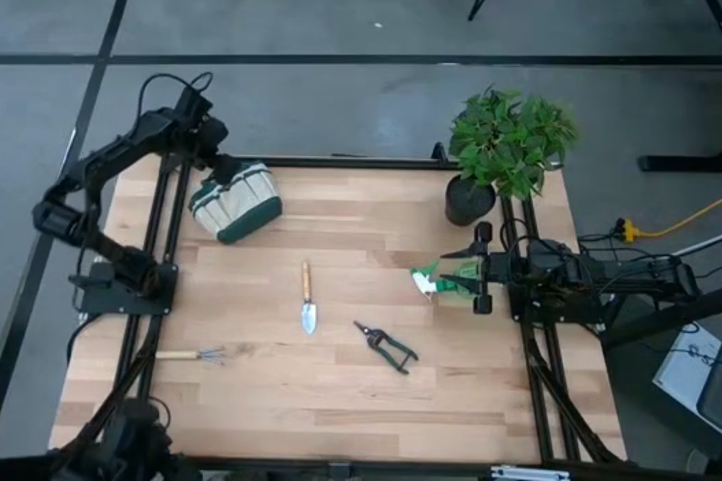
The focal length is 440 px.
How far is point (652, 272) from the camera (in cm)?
84.7
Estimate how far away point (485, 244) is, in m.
0.888
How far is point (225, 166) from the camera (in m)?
0.956
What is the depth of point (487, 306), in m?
0.856
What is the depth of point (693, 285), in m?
0.879
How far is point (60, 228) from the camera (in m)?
0.678
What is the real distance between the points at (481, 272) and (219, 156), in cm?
62.1
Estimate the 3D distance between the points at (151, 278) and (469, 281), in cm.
67.2
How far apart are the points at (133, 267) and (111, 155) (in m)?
0.265
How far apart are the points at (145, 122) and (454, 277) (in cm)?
67.2
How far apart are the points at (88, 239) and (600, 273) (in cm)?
94.2
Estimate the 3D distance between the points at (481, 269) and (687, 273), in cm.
42.0
